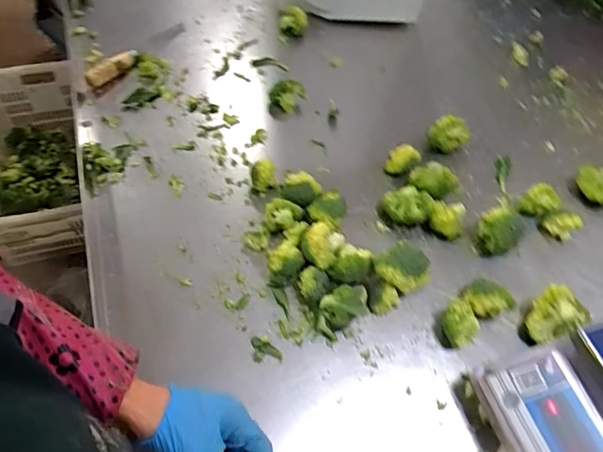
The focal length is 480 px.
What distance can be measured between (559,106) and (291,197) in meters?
0.483

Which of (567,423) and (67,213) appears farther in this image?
(67,213)

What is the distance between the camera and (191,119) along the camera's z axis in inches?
27.89

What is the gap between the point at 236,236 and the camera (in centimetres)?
61.8

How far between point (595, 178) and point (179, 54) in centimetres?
64.9

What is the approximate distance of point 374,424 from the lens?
0.537 metres

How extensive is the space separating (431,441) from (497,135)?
19.47 inches

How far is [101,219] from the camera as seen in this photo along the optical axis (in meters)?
0.615

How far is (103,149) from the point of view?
655mm

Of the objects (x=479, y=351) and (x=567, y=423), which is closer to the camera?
(x=567, y=423)

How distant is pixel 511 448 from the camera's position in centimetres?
49.8

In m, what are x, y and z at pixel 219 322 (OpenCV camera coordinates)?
(-0.097, 0.113, 0.561)

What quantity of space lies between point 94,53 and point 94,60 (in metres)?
0.020

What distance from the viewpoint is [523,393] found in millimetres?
505

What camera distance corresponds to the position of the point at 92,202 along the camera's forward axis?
24.65 inches

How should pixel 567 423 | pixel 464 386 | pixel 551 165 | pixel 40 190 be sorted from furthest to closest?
pixel 40 190, pixel 551 165, pixel 464 386, pixel 567 423

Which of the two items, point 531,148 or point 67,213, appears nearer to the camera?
point 531,148

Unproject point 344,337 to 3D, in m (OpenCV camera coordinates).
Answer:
(0.049, 0.131, 0.569)

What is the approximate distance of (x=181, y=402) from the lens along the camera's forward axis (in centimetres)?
38.4

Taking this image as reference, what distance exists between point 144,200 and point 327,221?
0.246 m

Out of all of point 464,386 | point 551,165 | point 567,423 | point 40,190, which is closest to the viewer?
point 567,423

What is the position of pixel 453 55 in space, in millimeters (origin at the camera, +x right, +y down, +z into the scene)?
(244, -276, 794)

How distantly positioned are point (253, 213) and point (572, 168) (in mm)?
504
